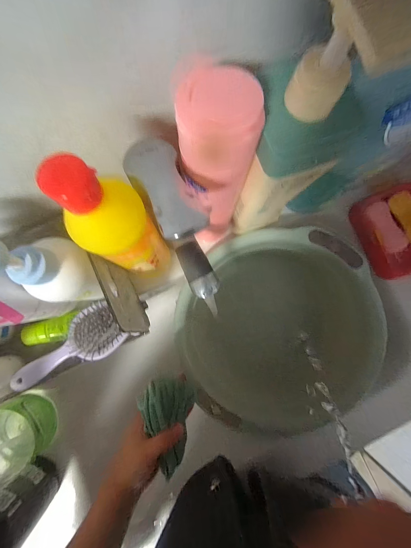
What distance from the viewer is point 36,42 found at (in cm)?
28.2

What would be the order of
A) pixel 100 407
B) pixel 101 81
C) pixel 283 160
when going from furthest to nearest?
pixel 100 407 > pixel 101 81 > pixel 283 160

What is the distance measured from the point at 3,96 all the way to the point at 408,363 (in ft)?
2.280

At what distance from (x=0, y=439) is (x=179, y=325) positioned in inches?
10.99

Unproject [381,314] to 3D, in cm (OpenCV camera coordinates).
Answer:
(24.6, 5.7, 31.3)

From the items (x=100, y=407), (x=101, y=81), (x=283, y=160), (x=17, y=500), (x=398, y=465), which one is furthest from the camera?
(x=398, y=465)

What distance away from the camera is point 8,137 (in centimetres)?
30.5

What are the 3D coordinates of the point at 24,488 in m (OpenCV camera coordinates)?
(-0.218, 0.259, 0.269)

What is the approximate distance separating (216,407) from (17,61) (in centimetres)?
54.1

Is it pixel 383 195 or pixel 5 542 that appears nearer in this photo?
pixel 5 542

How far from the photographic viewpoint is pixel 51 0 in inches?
10.71

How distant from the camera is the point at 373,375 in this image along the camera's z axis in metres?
0.320

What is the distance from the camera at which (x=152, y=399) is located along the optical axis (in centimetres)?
26.7

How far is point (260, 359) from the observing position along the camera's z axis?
43.1cm

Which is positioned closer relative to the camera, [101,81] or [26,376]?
[26,376]

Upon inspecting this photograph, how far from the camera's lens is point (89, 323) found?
12.07 inches

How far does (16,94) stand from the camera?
0.294 m

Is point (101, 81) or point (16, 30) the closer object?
point (16, 30)

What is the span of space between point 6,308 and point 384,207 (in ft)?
1.682

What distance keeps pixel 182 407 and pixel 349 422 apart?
26.6 cm

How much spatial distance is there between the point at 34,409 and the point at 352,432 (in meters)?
0.456

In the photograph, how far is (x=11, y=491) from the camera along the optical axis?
0.851ft

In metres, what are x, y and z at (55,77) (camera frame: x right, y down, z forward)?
(-0.208, -0.272, 0.309)
